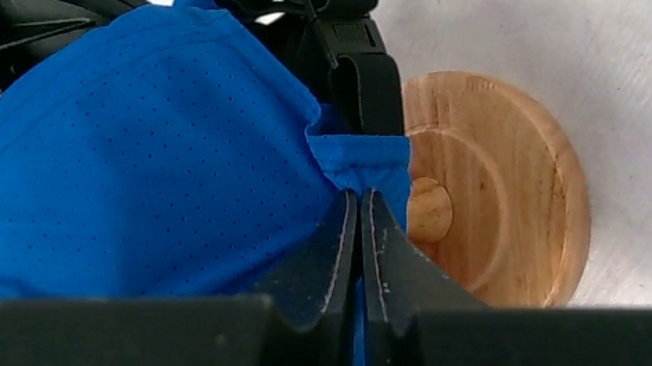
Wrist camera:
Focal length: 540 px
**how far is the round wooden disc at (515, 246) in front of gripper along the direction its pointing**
1.8 in.

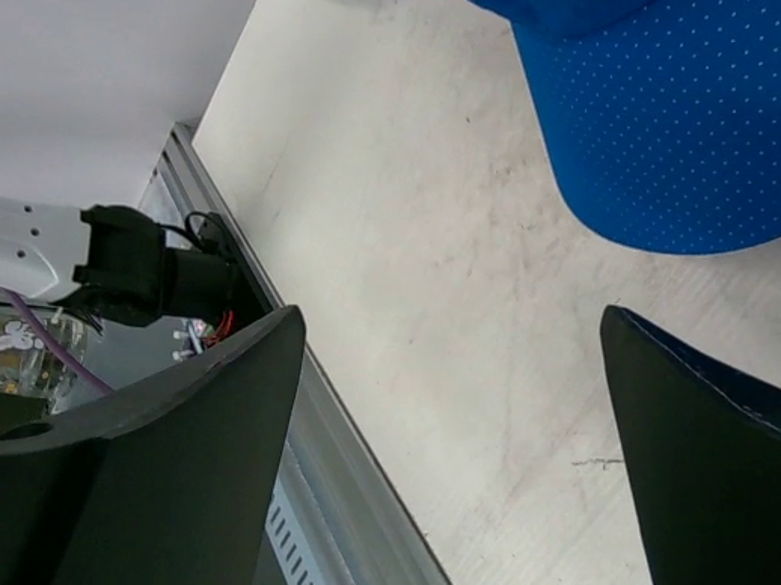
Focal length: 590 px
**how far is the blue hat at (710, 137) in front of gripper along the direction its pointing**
2.2 in.

